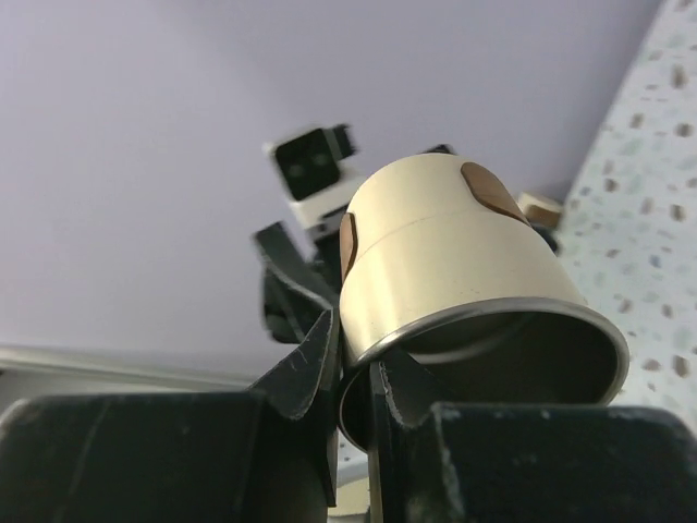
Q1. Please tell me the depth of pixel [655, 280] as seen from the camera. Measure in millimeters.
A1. 470

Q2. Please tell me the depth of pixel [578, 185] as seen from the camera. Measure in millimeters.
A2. 622

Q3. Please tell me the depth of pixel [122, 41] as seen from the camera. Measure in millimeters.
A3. 538

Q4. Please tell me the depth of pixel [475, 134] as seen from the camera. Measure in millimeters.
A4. 627

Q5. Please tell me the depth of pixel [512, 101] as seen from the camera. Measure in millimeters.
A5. 605

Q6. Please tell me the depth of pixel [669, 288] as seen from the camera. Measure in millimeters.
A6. 451

